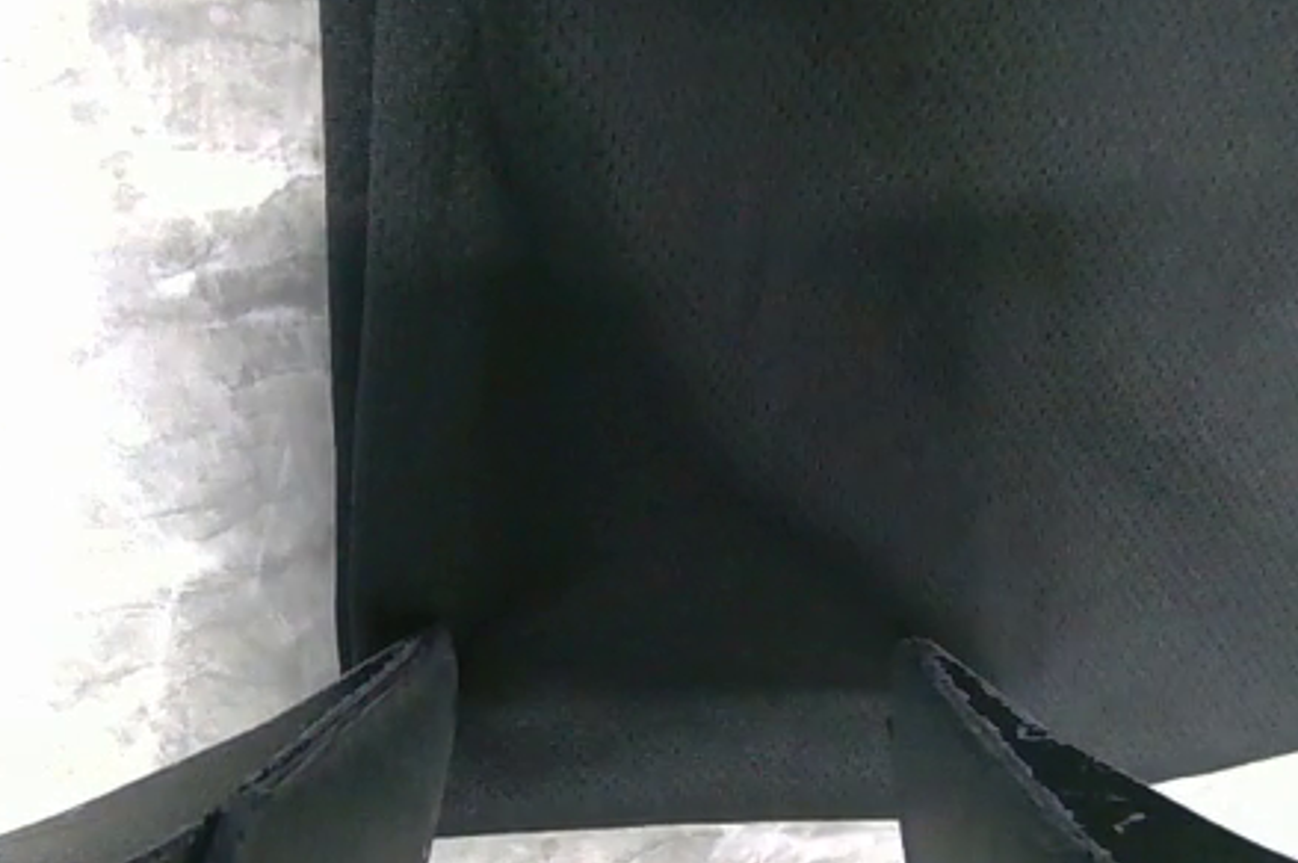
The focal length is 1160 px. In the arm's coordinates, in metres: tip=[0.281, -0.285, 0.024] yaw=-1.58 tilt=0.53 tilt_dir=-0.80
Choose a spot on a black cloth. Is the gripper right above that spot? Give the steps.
Black cloth: pixel (962, 243)
Going straight down, the gripper lands at: (637, 617)
Offset right in the picture ~ 0.042 m
Offset up in the picture ~ 0.048 m
Picture right, in the arm's axes = (cos(yaw), sin(yaw)) = (cos(-1.58), sin(-1.58)) = (-0.009, -1.000)
Picture up, in the arm's axes = (-sin(yaw), cos(yaw)) = (1.000, -0.009)
Move = offset right * picture right + offset up * picture up = 0.042 * (-0.009, -1.000) + 0.048 * (1.000, -0.009) = (0.048, -0.042) m
New position = tip + move = (0.281, -0.285) + (0.048, -0.042) = (0.329, -0.327) m
Distance to move = sqrt(0.048**2 + (-0.042)**2) = 0.064 m
Lined up (within 0.02 m)? 0.064 >= 0.02, so no
